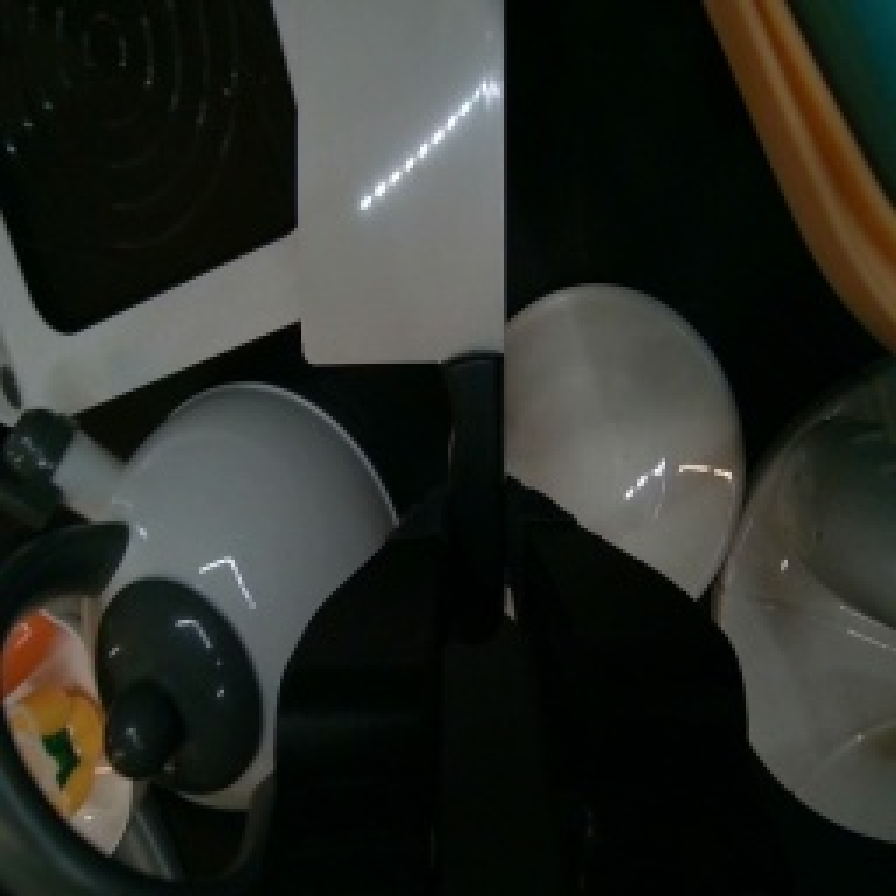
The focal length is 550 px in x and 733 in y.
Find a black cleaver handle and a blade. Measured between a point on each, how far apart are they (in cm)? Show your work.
Black cleaver handle: at (477, 495), depth ≈ 12.3 cm
Blade: at (407, 194), depth ≈ 11.6 cm
Gap in the image plane ≈ 5.0 cm
Depth gap = 12.3 - 11.6 = 0.7 cm
Straight-line distance = sqrt(gap in the image plane^2 + depth gap^2) = sqrt(5.0^2 + 0.7^2) = 5.0 cm
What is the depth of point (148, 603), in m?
0.161
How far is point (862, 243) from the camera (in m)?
0.076
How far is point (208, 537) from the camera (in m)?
0.167
